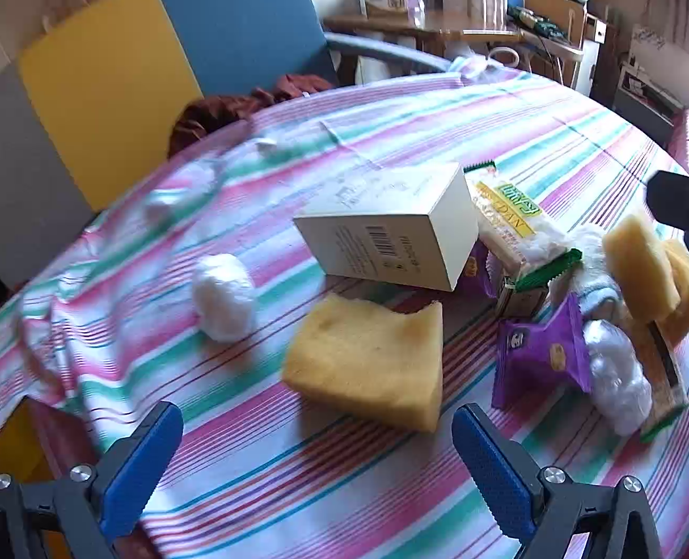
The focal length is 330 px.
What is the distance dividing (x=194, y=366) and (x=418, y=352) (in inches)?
5.60

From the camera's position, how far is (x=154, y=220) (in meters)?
0.27

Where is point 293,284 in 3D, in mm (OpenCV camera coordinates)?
(-35, 3, 224)

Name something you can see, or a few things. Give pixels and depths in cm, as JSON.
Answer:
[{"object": "white plastic wad", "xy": [224, 297], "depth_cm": 18.4}, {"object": "purple packet", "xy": [538, 354], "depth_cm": 14.1}, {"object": "green-and-yellow snack pack", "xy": [515, 219], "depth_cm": 18.0}, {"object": "brown cloth", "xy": [235, 108], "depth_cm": 46.3}, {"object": "cream box", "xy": [393, 230], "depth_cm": 15.9}, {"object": "yellow sponge", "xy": [367, 359], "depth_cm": 14.3}]

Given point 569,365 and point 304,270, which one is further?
point 304,270

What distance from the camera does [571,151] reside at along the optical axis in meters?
0.32

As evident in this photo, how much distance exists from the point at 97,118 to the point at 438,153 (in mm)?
734

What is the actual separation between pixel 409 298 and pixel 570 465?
152 mm

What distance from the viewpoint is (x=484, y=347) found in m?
0.18

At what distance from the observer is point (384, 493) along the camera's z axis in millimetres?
138

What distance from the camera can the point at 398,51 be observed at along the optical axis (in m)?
0.60

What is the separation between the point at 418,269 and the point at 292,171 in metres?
0.19

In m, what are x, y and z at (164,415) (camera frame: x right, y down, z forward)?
(-0.060, 0.045, 0.089)

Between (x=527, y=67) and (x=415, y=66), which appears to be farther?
(x=527, y=67)

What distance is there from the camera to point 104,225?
1.113ft

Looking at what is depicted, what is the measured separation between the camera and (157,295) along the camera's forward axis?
223 mm

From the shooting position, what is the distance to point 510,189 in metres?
0.20

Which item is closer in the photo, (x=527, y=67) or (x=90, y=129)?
(x=90, y=129)
